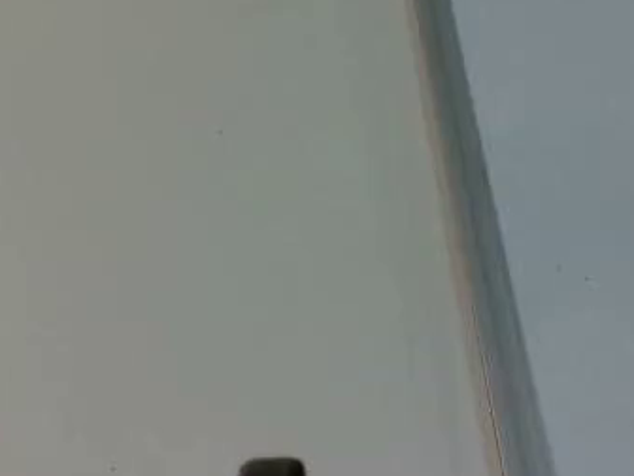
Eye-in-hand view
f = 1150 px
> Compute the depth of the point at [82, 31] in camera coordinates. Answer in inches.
Approx. 23.0 inches.
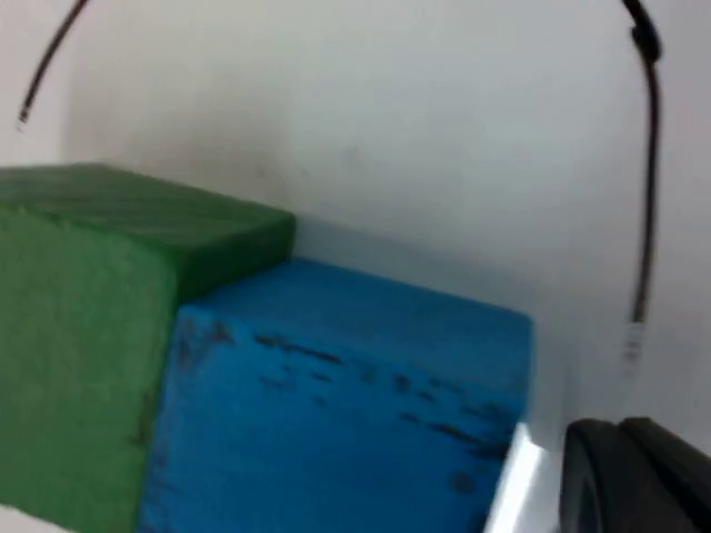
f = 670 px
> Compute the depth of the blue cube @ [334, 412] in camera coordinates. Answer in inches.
Approx. 3.8 inches.
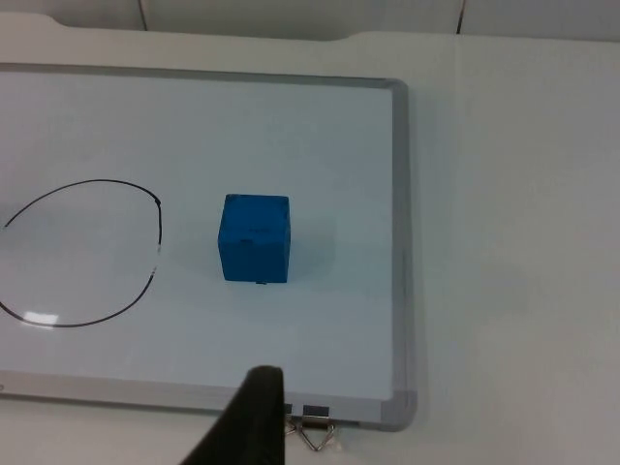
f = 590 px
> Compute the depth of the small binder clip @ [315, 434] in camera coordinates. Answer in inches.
Approx. 15.5 inches.
